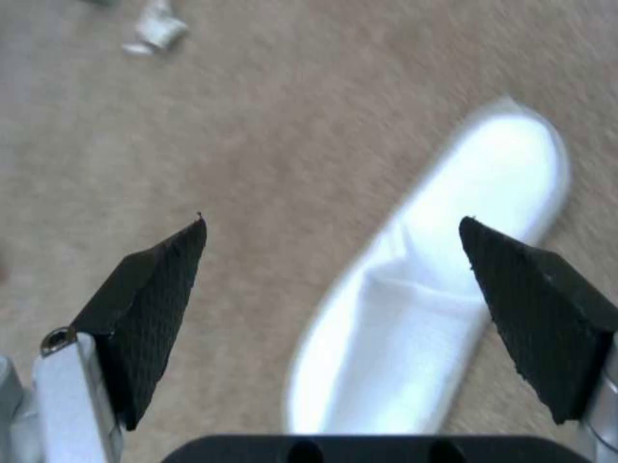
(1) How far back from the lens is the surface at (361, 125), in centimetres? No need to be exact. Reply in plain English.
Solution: Maybe 31cm.
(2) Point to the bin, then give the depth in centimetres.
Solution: This photo doesn't show any bin.
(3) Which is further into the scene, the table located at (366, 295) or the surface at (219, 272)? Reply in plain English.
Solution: I'd need a view that shows the table, and this one doesn't.
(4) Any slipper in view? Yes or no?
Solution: yes
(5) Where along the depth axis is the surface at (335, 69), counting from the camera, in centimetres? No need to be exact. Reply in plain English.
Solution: 34cm from the camera.
